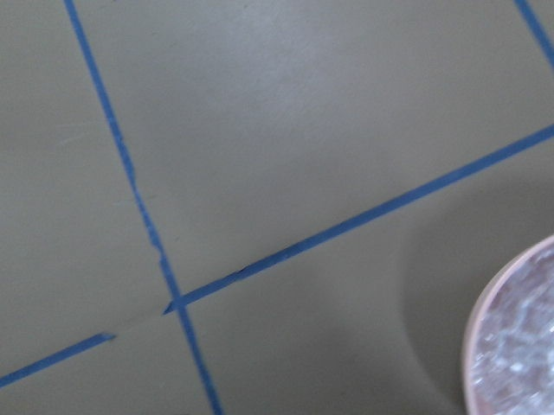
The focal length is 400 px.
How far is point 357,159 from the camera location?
37.6cm

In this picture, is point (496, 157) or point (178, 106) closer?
point (496, 157)

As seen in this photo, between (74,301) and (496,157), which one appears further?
(74,301)

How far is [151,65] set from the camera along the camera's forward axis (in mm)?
418

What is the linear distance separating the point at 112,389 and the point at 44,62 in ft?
1.165

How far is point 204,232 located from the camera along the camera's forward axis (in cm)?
39.2

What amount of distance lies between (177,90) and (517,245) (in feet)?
1.155

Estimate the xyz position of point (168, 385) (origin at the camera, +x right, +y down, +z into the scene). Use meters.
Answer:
(-0.105, 0.172, 0.384)

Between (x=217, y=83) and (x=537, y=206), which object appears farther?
(x=217, y=83)

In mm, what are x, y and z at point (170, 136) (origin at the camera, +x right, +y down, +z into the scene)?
(-109, -71, 407)

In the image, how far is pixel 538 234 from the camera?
0.345 m

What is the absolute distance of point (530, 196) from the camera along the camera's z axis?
349 mm

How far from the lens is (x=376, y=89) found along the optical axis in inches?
14.91

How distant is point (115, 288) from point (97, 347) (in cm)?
6.1

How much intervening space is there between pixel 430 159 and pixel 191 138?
23.1cm

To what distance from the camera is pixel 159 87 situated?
414 mm

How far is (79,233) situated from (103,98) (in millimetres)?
144

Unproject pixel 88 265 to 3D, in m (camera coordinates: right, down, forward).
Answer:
(-0.193, 0.061, 0.408)

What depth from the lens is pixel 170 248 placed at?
1.299 ft

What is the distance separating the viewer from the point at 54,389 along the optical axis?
0.402 metres

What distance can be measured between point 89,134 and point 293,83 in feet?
0.724
